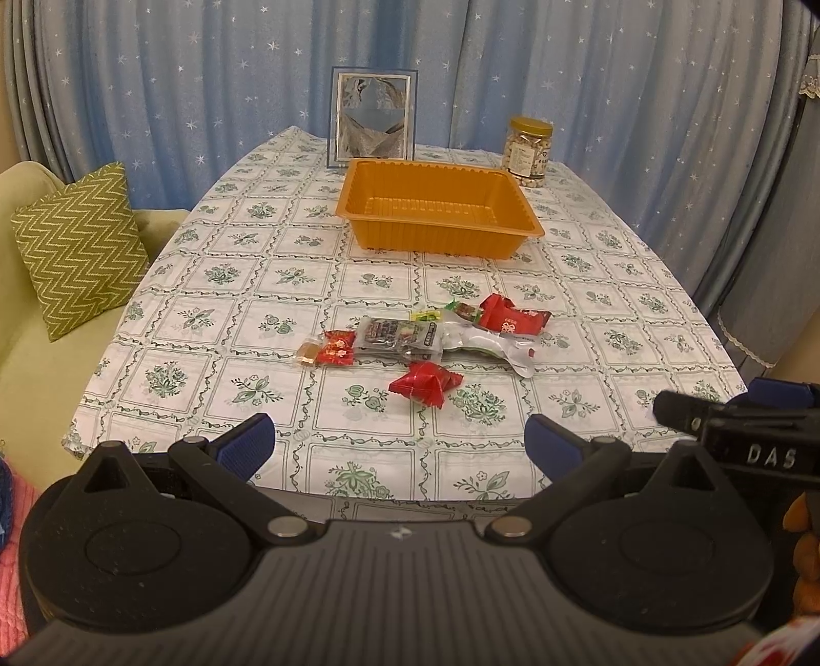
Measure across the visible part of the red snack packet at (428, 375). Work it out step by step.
Physical span ~ 3.5 cm
Edges: (419, 400), (433, 362)
Span in pixels = sqrt((433 - 419)**2 + (400 - 362)**2) = 40 px
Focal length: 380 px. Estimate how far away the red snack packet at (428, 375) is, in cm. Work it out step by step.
Depth = focal length * physical span / span in pixels = 380 * 3.5 / 40 = 33.2 cm
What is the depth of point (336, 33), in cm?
75.4
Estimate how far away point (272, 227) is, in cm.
55.0
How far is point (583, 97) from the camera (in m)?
0.856
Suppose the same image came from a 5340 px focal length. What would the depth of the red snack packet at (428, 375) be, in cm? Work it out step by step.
Depth = focal length * physical span / span in pixels = 5340 * 3.5 / 40 = 467.2 cm
